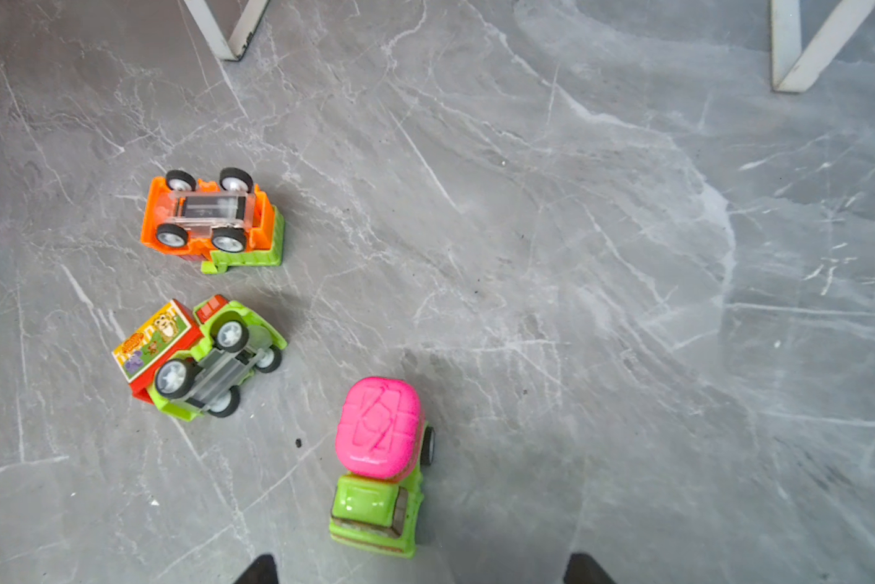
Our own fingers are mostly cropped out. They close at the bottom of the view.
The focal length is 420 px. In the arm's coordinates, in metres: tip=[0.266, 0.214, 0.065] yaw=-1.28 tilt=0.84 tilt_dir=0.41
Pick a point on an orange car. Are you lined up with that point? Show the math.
Orange car: pixel (208, 214)
Where the gripper would land if it went straight down: (439, 550)
Offset right in the picture: about -0.088 m
Offset up in the picture: about 0.117 m
Picture right, in the arm's axes = (cos(yaw), sin(yaw)) = (cos(-1.28), sin(-1.28)) = (0.287, -0.958)
Picture up, in the arm's axes = (-sin(yaw), cos(yaw)) = (0.958, 0.287)
Move = offset right * picture right + offset up * picture up = -0.088 * (0.287, -0.958) + 0.117 * (0.958, 0.287) = (0.087, 0.118) m
New position = tip + move = (0.266, 0.214) + (0.087, 0.118) = (0.353, 0.332) m
Distance to move = sqrt(0.087^2 + 0.118^2) = 0.147 m
Lined up (within 0.02 m)? 0.147 >= 0.02, so no
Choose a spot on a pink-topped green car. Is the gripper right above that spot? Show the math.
Pink-topped green car: pixel (379, 468)
Where the gripper would land if it went straight down: (439, 550)
Offset right in the picture: about -0.014 m
Offset up in the picture: about 0.023 m
Picture right, in the arm's axes = (cos(yaw), sin(yaw)) = (cos(-1.28), sin(-1.28)) = (0.287, -0.958)
Picture up, in the arm's axes = (-sin(yaw), cos(yaw)) = (0.958, 0.287)
Move = offset right * picture right + offset up * picture up = -0.014 * (0.287, -0.958) + 0.023 * (0.958, 0.287) = (0.018, 0.020) m
New position = tip + move = (0.266, 0.214) + (0.018, 0.020) = (0.284, 0.234) m
Distance to move = sqrt(0.018^2 + 0.020^2) = 0.027 m
Lined up (within 0.02 m)? 0.027 >= 0.02, so no
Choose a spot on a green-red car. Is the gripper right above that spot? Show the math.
Green-red car: pixel (199, 357)
Where the gripper would land if it went straight down: (439, 550)
Offset right in the picture: about -0.081 m
Offset up in the picture: about 0.061 m
Picture right, in the arm's axes = (cos(yaw), sin(yaw)) = (cos(-1.28), sin(-1.28)) = (0.287, -0.958)
Picture up, in the arm's axes = (-sin(yaw), cos(yaw)) = (0.958, 0.287)
Move = offset right * picture right + offset up * picture up = -0.081 * (0.287, -0.958) + 0.061 * (0.958, 0.287) = (0.035, 0.095) m
New position = tip + move = (0.266, 0.214) + (0.035, 0.095) = (0.301, 0.309) m
Distance to move = sqrt(0.035^2 + 0.095^2) = 0.101 m
Lined up (within 0.02 m)? 0.101 >= 0.02, so no
